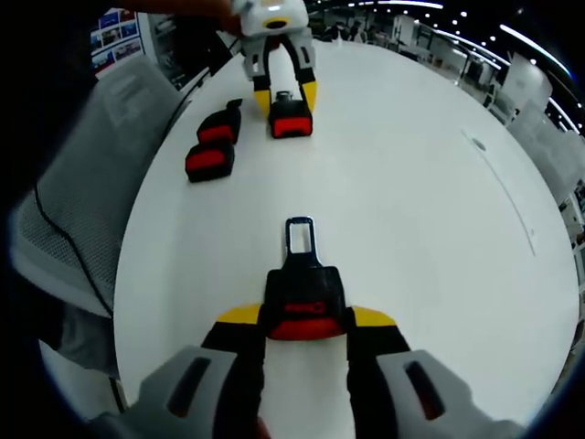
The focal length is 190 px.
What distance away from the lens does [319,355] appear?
0.365 ft

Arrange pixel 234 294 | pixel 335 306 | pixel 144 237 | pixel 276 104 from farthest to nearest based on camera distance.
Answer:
pixel 276 104 → pixel 144 237 → pixel 234 294 → pixel 335 306

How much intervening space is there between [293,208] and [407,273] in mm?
113

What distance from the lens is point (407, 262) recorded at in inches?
5.65

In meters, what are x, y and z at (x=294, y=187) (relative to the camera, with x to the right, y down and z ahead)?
(-0.004, -0.034, 0.182)

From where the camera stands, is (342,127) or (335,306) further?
(342,127)

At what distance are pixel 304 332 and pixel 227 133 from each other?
213 millimetres

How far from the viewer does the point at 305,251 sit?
0.145 meters

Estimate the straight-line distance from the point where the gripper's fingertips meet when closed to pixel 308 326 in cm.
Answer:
2.4

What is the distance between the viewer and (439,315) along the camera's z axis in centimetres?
11.8

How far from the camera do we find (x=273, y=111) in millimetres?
206

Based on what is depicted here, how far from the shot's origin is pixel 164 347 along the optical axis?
0.106m

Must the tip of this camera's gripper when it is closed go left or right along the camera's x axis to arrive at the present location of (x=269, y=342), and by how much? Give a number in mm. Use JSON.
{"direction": "left", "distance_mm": 25}

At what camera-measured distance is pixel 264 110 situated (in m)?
0.221

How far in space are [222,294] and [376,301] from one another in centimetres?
11.6

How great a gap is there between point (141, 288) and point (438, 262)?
10.92 inches

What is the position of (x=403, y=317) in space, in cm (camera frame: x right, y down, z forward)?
(8.1, 7.2, 12.1)

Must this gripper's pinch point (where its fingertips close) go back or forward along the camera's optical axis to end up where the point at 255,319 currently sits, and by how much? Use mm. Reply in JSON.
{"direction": "back", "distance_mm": 39}

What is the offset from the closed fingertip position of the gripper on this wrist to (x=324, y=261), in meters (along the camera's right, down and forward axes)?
(0.016, -0.033, 0.020)

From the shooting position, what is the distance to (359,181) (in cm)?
18.6

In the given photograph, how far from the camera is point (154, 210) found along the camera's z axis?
6.79 inches

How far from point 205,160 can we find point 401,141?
0.250 metres

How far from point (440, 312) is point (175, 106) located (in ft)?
1.748

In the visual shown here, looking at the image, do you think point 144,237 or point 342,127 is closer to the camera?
point 144,237

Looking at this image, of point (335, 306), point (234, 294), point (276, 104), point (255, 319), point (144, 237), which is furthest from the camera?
point (276, 104)

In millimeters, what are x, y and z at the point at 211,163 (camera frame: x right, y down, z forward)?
(-86, -60, 171)

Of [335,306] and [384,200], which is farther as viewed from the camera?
[384,200]
